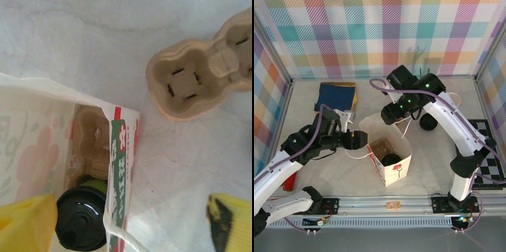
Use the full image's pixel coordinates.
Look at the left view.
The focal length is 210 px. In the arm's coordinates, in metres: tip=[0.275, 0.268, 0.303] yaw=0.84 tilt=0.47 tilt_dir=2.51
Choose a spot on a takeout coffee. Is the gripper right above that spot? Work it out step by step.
Takeout coffee: pixel (82, 218)
Where the gripper would land: (138, 146)
Gap right in the image ≈ -0.074 m
Gap up in the image ≈ -0.082 m
Image right, in the arm's axes = (cos(yaw), sin(yaw)) = (cos(0.84), sin(0.84)) = (0.667, 0.745)
Image up, in the arm's axes = (-sin(yaw), cos(yaw)) = (-0.745, 0.667)
Move = gap right × image right + gap up × image up = -0.074 × (0.667, 0.745) + (-0.082) × (-0.745, 0.667) = (0.012, -0.110) m
Goal = tip + move = (0.275, 0.268) + (0.012, -0.110) = (0.287, 0.158) m
Distance to move = √(0.012² + (-0.110)²) = 0.111 m
Lined up (within 0.02 m)? 0.111 ≥ 0.02, so no
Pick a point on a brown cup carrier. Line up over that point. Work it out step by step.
Brown cup carrier: pixel (91, 142)
Where the gripper would land: (138, 146)
Gap right in the image ≈ -0.084 m
Gap up in the image ≈ 0.011 m
Image right, in the arm's axes = (cos(yaw), sin(yaw)) = (cos(0.84), sin(0.84)) = (0.667, 0.745)
Image up, in the arm's axes = (-sin(yaw), cos(yaw)) = (-0.745, 0.667)
Move = gap right × image right + gap up × image up = -0.084 × (0.667, 0.745) + 0.011 × (-0.745, 0.667) = (-0.064, -0.055) m
Goal = tip + move = (0.275, 0.268) + (-0.064, -0.055) = (0.211, 0.213) m
Distance to move = √((-0.064)² + (-0.055)²) = 0.084 m
Lined up already (within 0.02 m)? 0.084 ≥ 0.02, so no
